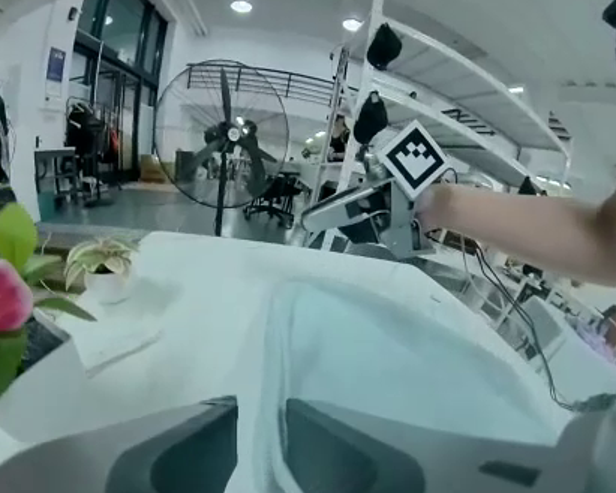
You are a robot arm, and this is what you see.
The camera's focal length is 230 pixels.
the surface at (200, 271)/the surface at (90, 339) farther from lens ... the surface at (200, 271)
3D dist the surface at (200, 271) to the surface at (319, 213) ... 8 in
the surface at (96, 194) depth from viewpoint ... 93 in
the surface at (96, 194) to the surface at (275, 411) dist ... 148 in
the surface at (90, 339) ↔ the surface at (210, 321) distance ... 5 in
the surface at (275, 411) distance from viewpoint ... 6 in
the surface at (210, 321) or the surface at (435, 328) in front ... the surface at (210, 321)
